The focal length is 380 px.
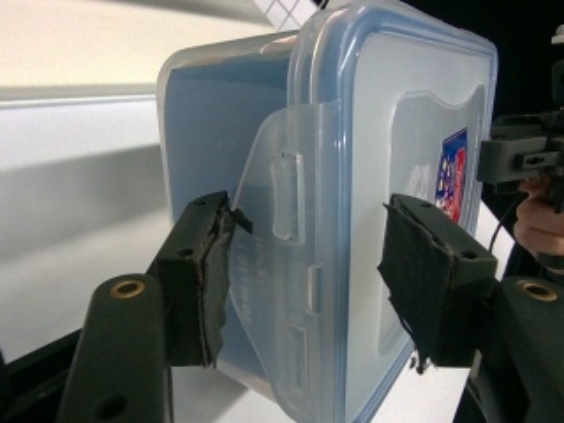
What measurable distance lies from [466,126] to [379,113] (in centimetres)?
12.5

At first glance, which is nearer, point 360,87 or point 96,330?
point 96,330

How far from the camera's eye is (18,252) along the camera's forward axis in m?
0.16

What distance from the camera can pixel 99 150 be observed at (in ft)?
0.70

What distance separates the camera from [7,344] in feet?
0.46

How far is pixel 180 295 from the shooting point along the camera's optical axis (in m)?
0.08

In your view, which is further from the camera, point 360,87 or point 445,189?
point 445,189

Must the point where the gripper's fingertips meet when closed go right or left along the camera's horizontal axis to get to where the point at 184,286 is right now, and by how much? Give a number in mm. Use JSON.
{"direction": "left", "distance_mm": 27}

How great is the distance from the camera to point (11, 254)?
0.16m

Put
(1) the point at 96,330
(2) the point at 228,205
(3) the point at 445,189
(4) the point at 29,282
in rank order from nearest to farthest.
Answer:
(1) the point at 96,330, (2) the point at 228,205, (4) the point at 29,282, (3) the point at 445,189

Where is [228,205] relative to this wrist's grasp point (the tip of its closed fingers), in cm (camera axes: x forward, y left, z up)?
(0.7, 2.4, 0.4)

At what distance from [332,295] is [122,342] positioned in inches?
2.27

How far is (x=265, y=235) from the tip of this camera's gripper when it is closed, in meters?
0.01

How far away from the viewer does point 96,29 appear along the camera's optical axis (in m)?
0.25

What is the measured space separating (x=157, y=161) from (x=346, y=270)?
0.17 metres

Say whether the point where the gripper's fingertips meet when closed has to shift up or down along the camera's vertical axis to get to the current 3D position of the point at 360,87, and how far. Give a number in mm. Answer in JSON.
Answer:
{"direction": "up", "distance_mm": 33}

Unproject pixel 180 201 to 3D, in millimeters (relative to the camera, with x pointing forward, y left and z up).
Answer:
(161, 43, 4)

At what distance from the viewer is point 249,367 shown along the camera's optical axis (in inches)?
5.92

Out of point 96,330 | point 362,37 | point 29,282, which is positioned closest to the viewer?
point 96,330

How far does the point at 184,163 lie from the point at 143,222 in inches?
2.71

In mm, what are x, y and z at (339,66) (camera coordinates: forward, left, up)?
(89, -13, 34)

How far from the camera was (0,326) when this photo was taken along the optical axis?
14.3cm

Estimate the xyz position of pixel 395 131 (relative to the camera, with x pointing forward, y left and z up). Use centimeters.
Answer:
(13.5, -4.0, 2.8)

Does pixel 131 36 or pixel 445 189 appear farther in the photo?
pixel 131 36

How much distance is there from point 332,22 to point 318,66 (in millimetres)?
11

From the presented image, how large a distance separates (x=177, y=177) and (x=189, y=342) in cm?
9.3

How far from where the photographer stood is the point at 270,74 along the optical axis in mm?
104
